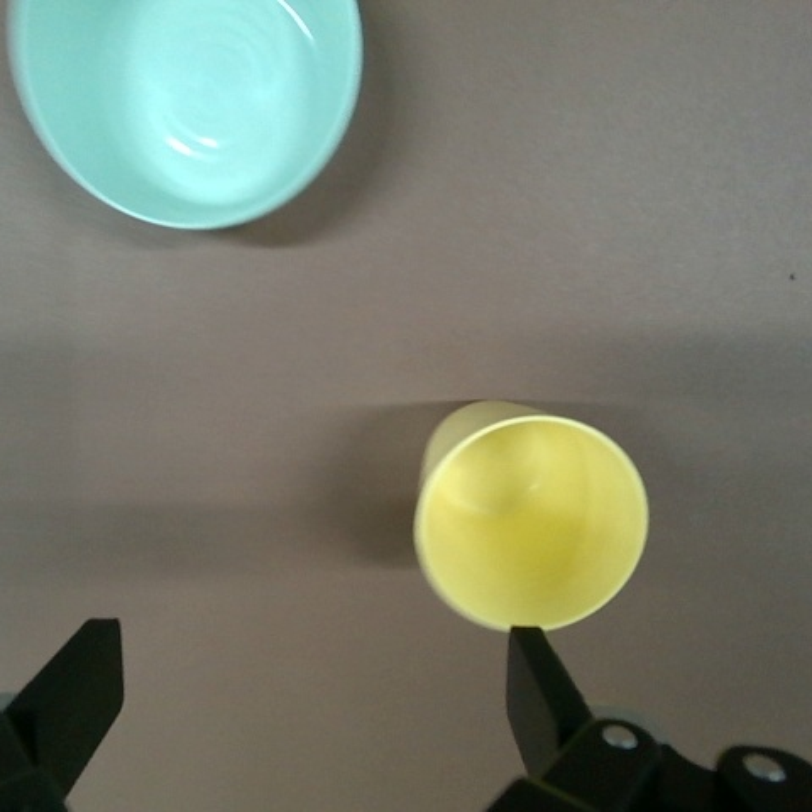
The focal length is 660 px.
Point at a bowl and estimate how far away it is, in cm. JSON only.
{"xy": [188, 102], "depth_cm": 26.6}
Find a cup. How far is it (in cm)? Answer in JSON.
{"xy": [533, 520], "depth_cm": 28.2}
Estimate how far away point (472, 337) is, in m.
0.286
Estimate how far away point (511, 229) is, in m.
0.277
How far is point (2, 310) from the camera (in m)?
0.286
